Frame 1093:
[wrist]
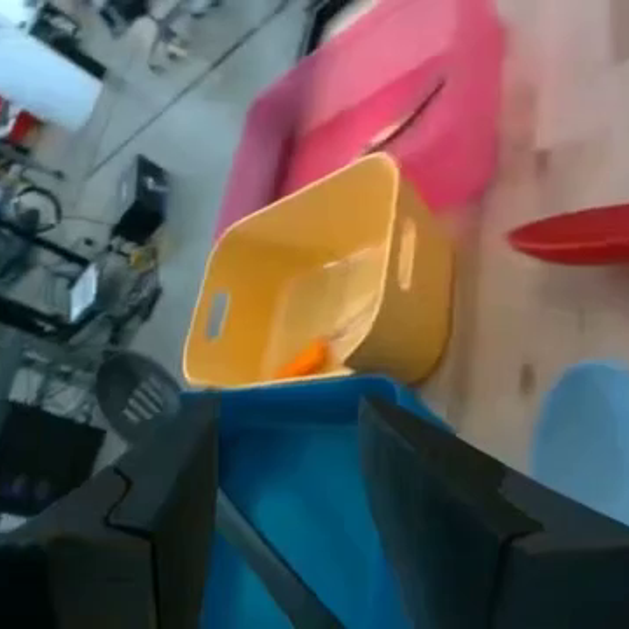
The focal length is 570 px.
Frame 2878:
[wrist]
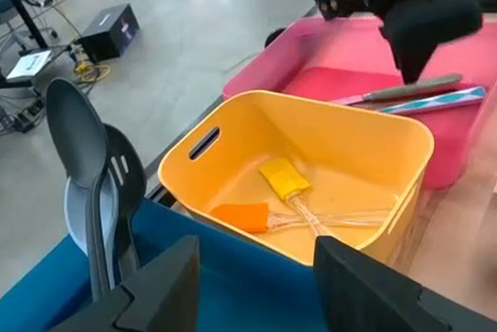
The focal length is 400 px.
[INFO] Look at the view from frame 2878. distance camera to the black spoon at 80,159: 339 mm
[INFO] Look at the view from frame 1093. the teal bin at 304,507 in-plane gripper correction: 37 mm right, then 206 mm down
